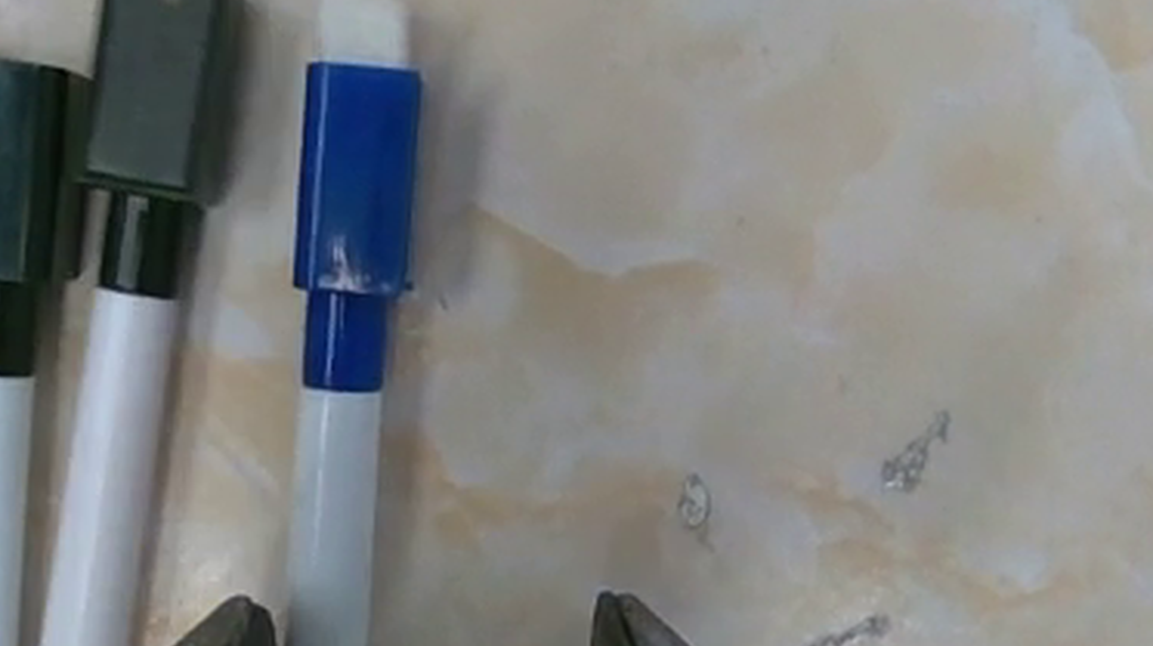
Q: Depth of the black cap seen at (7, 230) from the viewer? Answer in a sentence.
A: I'd say 13.9 cm.
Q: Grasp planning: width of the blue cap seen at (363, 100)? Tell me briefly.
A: Around 1.1 cm, I'd say.
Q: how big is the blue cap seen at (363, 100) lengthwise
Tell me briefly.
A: 3.4 cm end to end.
